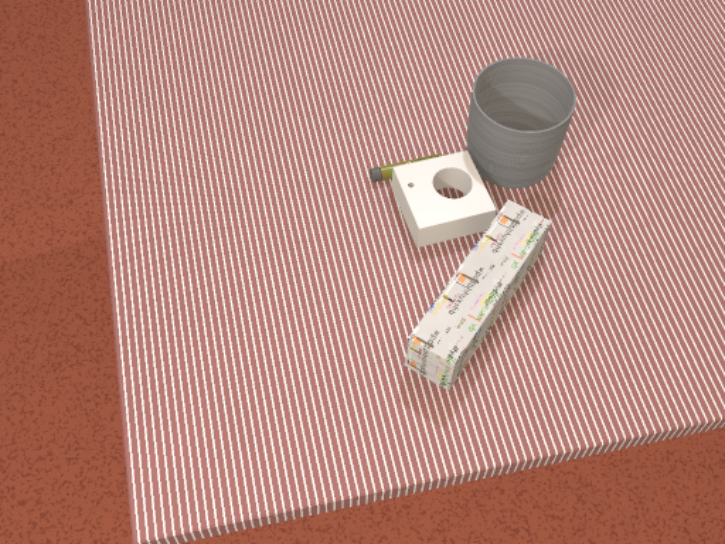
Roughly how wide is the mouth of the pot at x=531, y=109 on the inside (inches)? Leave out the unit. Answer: 5
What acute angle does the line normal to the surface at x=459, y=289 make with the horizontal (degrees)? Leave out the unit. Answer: 90
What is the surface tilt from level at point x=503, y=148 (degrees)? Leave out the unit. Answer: 89
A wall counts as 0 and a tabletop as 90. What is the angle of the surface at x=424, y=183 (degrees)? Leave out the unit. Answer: 89
